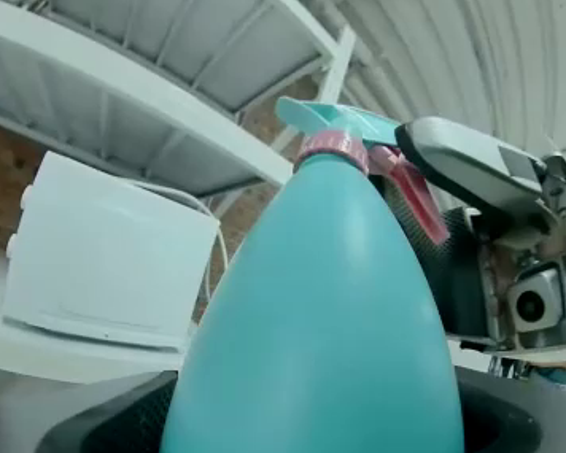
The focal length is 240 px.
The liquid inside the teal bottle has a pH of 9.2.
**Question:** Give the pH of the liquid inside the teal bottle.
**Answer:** The liquid inside the teal bottle has a pH of 9.2.

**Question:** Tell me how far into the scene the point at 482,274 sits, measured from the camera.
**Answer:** 5.2 inches

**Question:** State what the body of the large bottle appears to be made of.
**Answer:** The bottle's body appears to be made of plastic.

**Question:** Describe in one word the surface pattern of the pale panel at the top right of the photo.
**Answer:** Ridged

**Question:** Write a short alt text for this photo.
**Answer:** Teal spray bottle held in gripper

